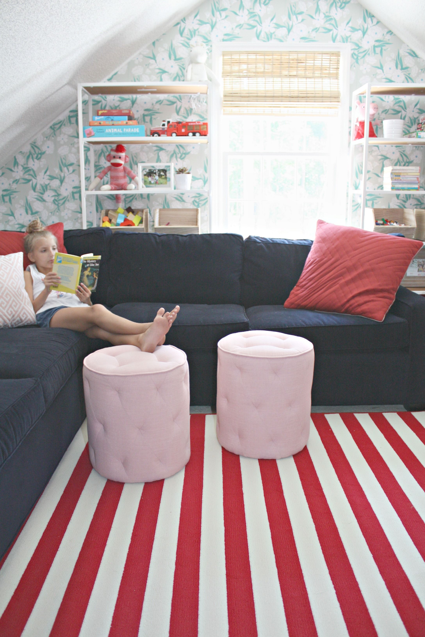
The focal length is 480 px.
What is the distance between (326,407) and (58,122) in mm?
3262

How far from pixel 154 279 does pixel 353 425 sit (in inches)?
50.1

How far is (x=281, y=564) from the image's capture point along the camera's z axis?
1282 millimetres

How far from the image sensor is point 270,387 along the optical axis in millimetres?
1705

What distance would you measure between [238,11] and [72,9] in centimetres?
201

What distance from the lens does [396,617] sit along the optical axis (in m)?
1.11

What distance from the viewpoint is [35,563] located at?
4.22 ft

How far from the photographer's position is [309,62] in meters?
3.97

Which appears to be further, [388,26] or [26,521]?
[388,26]

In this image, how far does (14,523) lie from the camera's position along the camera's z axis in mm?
1327

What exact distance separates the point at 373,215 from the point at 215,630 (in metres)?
3.33

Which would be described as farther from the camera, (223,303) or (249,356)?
(223,303)

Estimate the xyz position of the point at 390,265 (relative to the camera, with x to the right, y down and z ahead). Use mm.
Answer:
(838, -247, 2258)

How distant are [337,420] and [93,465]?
1.06 m

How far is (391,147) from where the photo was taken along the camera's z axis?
409 cm

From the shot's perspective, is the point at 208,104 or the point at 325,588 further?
the point at 208,104

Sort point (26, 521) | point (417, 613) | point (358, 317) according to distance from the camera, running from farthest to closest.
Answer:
point (358, 317) → point (26, 521) → point (417, 613)

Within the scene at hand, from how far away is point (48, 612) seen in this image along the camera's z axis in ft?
3.71

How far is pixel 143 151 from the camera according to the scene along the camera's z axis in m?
4.07

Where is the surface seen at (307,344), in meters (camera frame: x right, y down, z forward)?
(0.36, 0.10, 1.83)

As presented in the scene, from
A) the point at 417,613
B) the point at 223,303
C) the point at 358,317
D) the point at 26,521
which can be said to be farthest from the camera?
the point at 223,303

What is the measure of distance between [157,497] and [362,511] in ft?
2.13

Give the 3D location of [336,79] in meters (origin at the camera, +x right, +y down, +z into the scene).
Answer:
(1.03, -1.99, 4.00)
